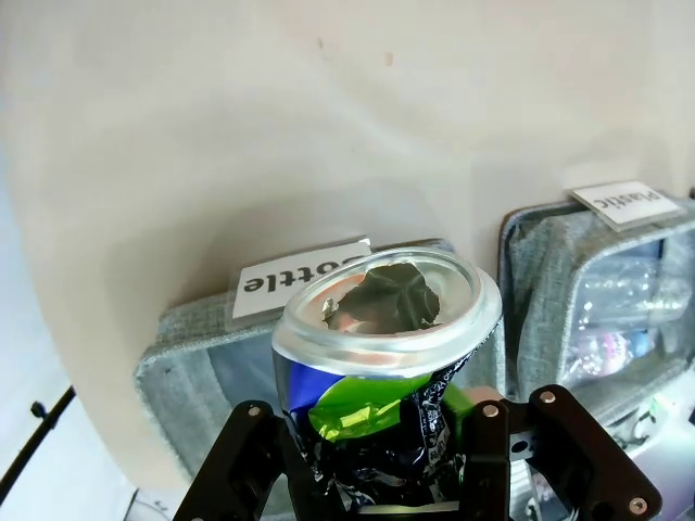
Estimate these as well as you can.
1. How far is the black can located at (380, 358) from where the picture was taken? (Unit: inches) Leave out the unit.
3.7
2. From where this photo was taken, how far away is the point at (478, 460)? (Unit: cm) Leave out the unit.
8.1
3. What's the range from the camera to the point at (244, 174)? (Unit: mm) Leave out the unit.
312
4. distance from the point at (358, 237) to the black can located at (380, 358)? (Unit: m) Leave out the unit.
0.253
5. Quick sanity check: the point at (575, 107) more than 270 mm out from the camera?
Yes.
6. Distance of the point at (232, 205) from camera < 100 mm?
No.
